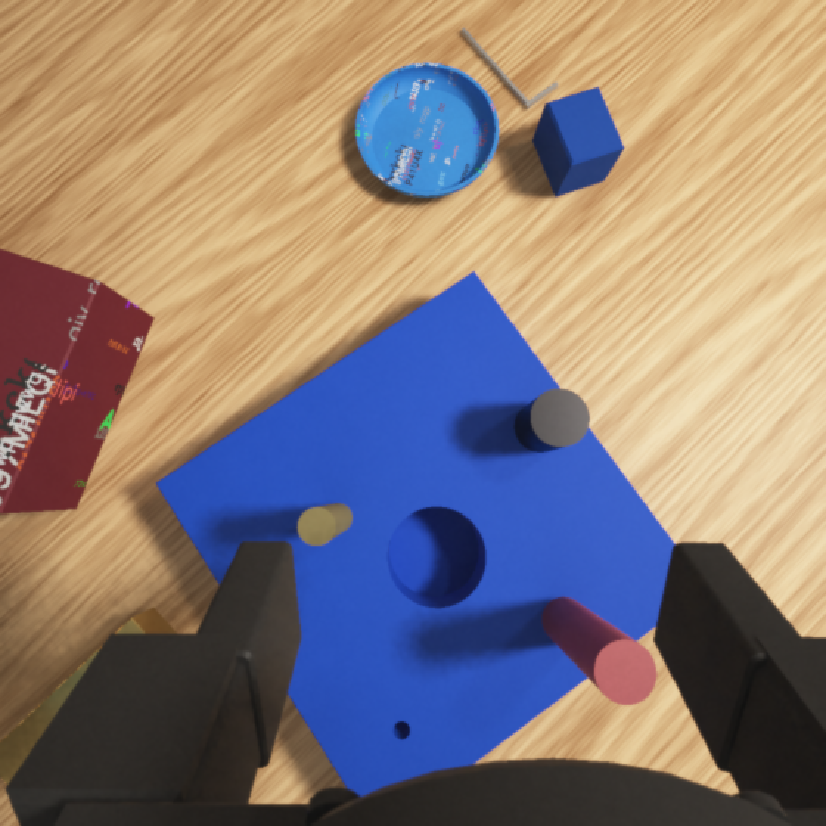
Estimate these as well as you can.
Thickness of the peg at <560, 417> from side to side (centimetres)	2.0
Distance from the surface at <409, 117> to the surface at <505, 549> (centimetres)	20.5
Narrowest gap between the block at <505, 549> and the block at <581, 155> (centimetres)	6.5
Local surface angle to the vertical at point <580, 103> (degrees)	90
